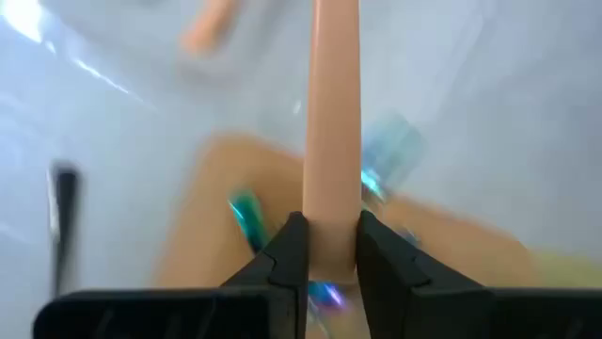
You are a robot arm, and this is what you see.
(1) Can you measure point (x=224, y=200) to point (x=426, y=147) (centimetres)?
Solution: approximately 16 cm
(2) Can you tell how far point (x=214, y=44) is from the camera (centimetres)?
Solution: approximately 23 cm
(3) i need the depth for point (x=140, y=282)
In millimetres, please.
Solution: approximately 220 mm
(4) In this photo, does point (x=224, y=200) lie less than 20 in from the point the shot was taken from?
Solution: yes
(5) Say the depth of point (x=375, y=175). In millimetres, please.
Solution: approximately 227 mm
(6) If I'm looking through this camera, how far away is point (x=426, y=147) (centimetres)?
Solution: approximately 23 cm
